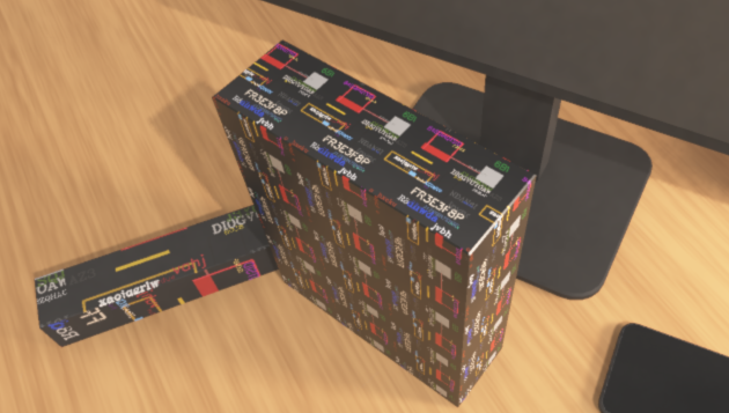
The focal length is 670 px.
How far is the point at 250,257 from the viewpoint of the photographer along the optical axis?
52.8 centimetres

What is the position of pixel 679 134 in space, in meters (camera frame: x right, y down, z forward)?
(0.210, -0.048, 0.441)

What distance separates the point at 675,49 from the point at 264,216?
0.28 metres

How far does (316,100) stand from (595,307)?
283 millimetres

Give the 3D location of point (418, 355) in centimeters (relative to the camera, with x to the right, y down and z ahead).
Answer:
(3.6, 10.1, 45.1)

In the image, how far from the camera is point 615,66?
42.8cm

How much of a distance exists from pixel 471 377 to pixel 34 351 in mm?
339

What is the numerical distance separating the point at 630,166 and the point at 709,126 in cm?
15.0

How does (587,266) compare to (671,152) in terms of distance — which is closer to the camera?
(587,266)

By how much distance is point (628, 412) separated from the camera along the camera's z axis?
45.3cm

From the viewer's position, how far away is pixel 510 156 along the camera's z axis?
1.850 feet

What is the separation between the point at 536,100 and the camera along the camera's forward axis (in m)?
0.50

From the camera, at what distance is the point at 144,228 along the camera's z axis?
23.32 inches

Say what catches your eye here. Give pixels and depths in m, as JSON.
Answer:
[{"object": "monitor", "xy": [621, 53], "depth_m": 0.418}, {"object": "box", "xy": [153, 277], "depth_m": 0.519}]

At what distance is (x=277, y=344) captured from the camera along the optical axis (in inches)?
20.35

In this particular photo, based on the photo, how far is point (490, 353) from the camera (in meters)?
0.47
